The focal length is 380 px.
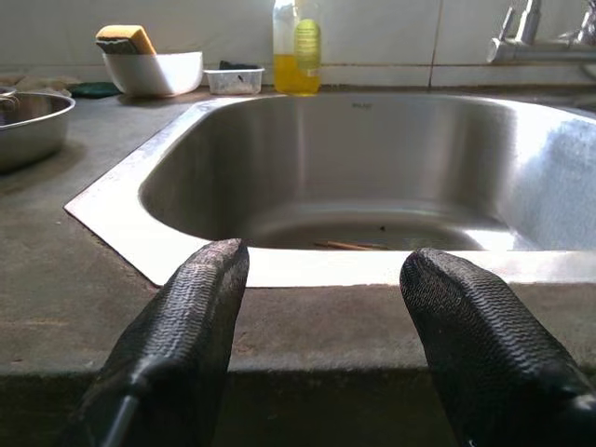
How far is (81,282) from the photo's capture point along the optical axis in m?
0.136

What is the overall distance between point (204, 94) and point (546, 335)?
0.538m

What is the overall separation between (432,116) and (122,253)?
1.679 feet

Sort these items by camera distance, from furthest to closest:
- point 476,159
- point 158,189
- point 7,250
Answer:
point 476,159 > point 158,189 > point 7,250

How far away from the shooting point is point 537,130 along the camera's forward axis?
473 mm

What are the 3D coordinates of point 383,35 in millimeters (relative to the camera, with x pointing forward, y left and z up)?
(574, -125, 286)

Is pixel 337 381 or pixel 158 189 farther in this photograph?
pixel 158 189

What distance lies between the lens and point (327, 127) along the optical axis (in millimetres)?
568

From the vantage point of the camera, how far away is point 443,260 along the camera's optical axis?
91mm

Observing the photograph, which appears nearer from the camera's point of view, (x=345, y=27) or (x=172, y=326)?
(x=172, y=326)

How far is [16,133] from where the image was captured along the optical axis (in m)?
0.237

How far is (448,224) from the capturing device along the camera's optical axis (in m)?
0.579

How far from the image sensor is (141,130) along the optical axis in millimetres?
356

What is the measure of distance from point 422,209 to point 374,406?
53.0 cm

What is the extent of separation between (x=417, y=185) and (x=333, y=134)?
0.156 meters

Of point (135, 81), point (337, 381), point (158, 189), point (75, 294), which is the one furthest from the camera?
point (135, 81)

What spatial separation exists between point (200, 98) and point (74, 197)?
0.336m

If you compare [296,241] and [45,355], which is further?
[296,241]

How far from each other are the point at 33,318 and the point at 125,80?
1.494 feet

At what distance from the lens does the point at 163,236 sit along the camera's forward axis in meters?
0.168

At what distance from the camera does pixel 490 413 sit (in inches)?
2.50

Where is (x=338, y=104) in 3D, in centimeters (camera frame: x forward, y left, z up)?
(55.9, -5.5, 17.5)

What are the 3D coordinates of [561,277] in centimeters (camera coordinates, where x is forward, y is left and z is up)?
(13.8, -9.5, -2.0)
